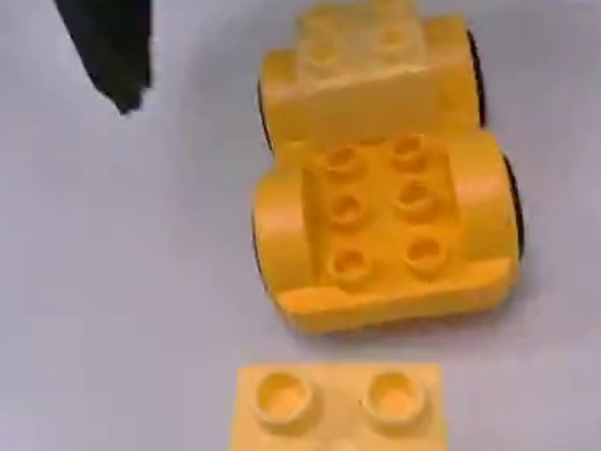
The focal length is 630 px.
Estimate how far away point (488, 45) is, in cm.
20.6
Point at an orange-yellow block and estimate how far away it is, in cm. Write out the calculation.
Position in the image: (373, 72)
Edge pixels: (260, 89), (469, 52)
Size in pixels = sqrt((469 - 260)**2 + (89 - 52)**2) = 212 px
Real size ~ 5.2 cm
Distance = focal length * real size / size in pixels = 630 * 5.2 / 212 = 15.5 cm
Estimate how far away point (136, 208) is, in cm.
19.5
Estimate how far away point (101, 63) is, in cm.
12.8
